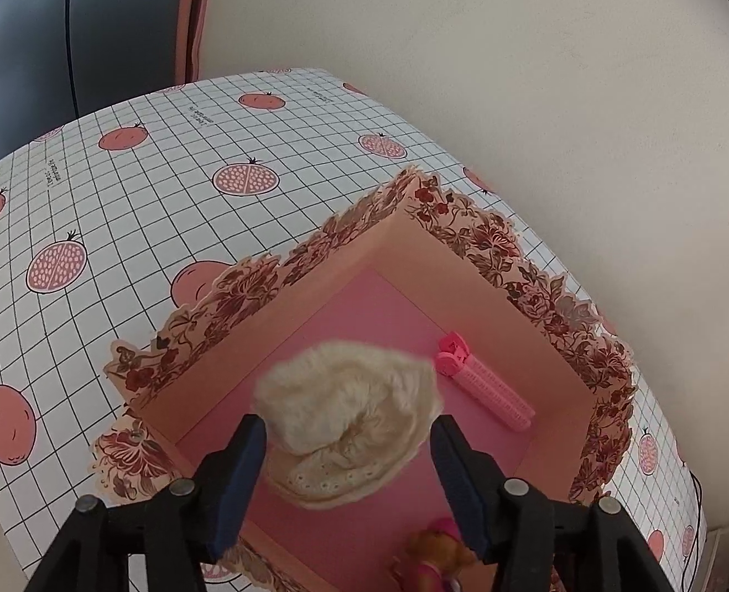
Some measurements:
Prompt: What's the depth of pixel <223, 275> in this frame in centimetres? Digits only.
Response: 12

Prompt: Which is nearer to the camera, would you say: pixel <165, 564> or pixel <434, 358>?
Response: pixel <165, 564>

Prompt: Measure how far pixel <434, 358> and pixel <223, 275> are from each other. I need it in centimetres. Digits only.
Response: 18

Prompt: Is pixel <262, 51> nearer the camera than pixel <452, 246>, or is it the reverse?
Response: pixel <452, 246>

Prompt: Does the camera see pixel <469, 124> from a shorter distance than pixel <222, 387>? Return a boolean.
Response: false

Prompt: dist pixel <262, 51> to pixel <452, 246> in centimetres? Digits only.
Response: 95

